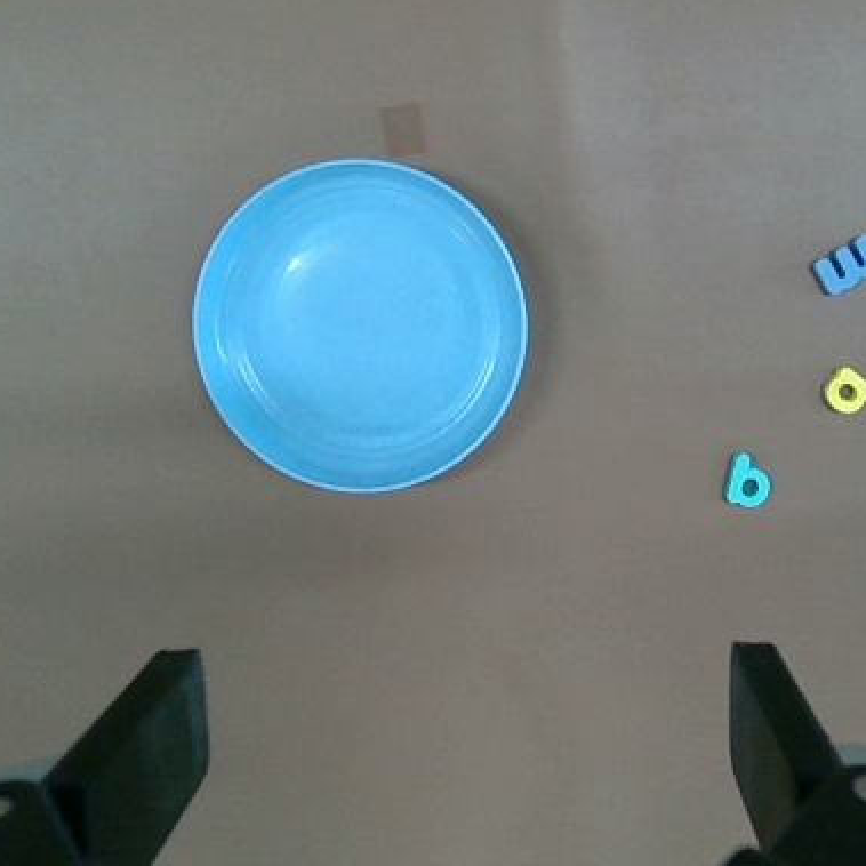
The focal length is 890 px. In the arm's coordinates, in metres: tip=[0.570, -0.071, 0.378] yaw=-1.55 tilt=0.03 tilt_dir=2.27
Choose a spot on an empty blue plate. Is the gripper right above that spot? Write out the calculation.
Empty blue plate: at (364, 325)
Spot straight below the gripper: (523, 369)
Error right in the picture ≈ -0.098 m
Error up in the picture ≈ 0.025 m
Picture right, in the arm's axes = (cos(yaw), sin(yaw)) = (cos(-1.55), sin(-1.55)) = (0.021, -1.000)
Picture up, in the arm's axes = (-sin(yaw), cos(yaw)) = (1.000, 0.021)
Move = error right · picture right + error up · picture up = -0.098 · (0.021, -1.000) + 0.025 · (1.000, 0.021) = (0.023, 0.099) m
New position = tip + move = (0.570, -0.071) + (0.023, 0.099) = (0.593, 0.028) m
Length of the move = √(0.023² + 0.099²) = 0.102 m
Lined up (within 0.02 m)? 0.102 ≥ 0.02, so no
